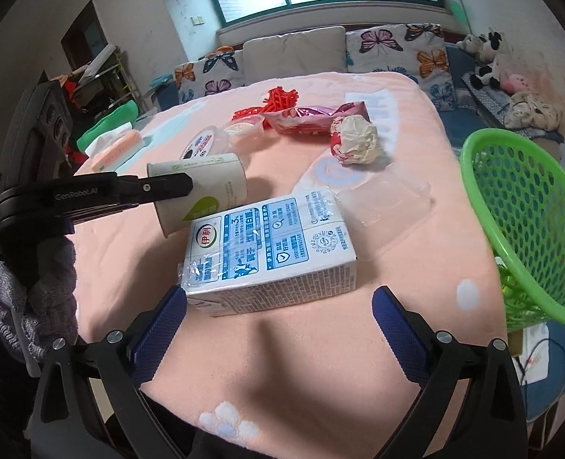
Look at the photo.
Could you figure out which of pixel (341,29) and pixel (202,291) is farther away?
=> pixel (341,29)
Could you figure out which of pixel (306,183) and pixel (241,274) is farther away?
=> pixel (306,183)
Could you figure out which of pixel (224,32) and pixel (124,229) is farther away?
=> pixel (224,32)
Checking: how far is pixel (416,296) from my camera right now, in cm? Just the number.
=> 13.0
